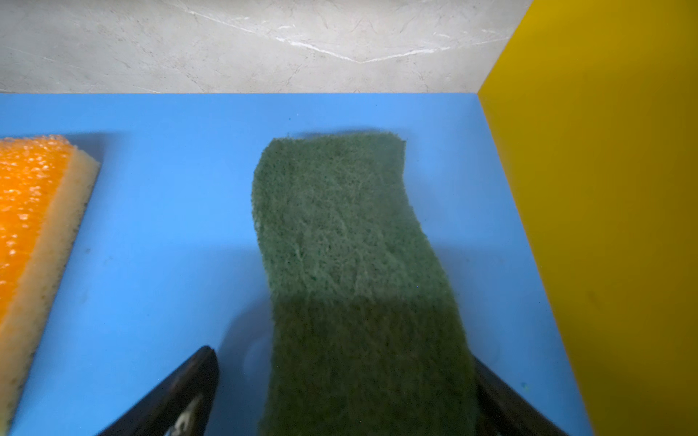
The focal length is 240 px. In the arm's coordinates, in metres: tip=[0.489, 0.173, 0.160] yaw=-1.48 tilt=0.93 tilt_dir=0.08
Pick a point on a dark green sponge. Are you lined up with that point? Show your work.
Dark green sponge: pixel (360, 238)
Going straight down, the gripper lands at: (330, 358)
Gap right in the image ~ 0.012 m
Gap up in the image ~ 0.038 m
Image right, in the arm's axes = (cos(yaw), sin(yaw)) = (cos(-1.48), sin(-1.48)) = (0.091, -0.996)
Image up, in the arm's axes = (-sin(yaw), cos(yaw)) = (0.996, 0.091)
Move = gap right * image right + gap up * image up = 0.012 * (0.091, -0.996) + 0.038 * (0.996, 0.091) = (0.039, -0.008) m
Goal = tip + move = (0.489, 0.173) + (0.039, -0.008) = (0.528, 0.165) m
Distance to move = sqrt(0.039**2 + (-0.008)**2) = 0.040 m
Lined up (within 0.02 m)? 0.040 >= 0.02, so no
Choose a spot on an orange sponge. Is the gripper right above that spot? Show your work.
Orange sponge: pixel (47, 171)
Going straight down, the gripper lands at: (330, 358)
Gap right in the image ~ -0.129 m
Gap up in the image ~ 0.072 m
Image right, in the arm's axes = (cos(yaw), sin(yaw)) = (cos(-1.48), sin(-1.48)) = (0.091, -0.996)
Image up, in the arm's axes = (-sin(yaw), cos(yaw)) = (0.996, 0.091)
Move = gap right * image right + gap up * image up = -0.129 * (0.091, -0.996) + 0.072 * (0.996, 0.091) = (0.060, 0.135) m
Goal = tip + move = (0.489, 0.173) + (0.060, 0.135) = (0.549, 0.308) m
Distance to move = sqrt(0.060**2 + 0.135**2) = 0.148 m
Lined up (within 0.02 m)? 0.148 >= 0.02, so no
